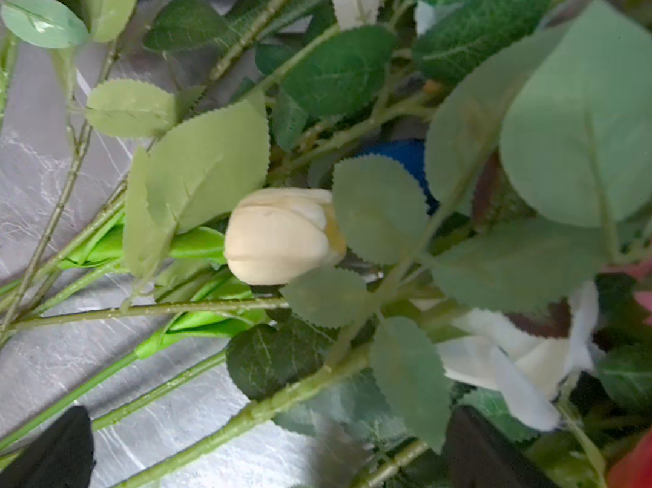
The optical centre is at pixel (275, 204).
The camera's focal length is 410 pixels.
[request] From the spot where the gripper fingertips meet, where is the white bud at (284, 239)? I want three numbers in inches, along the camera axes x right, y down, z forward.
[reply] (0.2, -1.5, 1.8)
